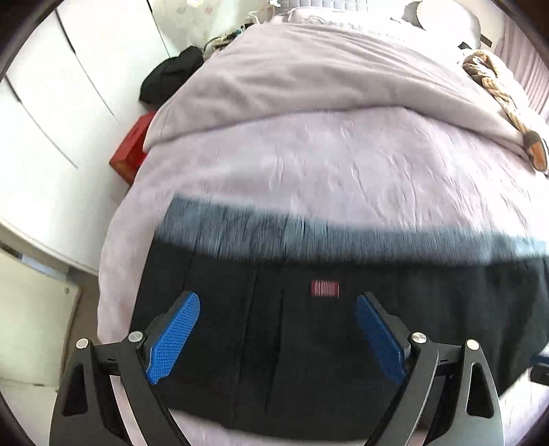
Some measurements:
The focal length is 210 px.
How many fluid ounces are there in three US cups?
Three US cups hold 24 US fluid ounces.
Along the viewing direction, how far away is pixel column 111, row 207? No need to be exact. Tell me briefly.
It's 76 centimetres away.
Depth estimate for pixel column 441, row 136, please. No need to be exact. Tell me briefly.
Estimated at 17 centimetres.
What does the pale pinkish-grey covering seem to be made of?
Soft fabric
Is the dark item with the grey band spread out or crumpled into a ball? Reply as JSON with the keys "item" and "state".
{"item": "dark item with grey band", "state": "spread out"}
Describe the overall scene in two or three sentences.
A dark fabric item with a grey band and a small reddish patch lies on a pale pinkish-grey bed covering. A black gripper with blue pads reaches in from the bottom edge. White panels, a red object and a bunched black item can be seen on the left.
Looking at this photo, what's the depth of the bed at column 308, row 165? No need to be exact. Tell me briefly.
17 centimetres from the camera.
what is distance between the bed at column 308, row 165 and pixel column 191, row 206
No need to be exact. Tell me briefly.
Approximately 10 centimetres.
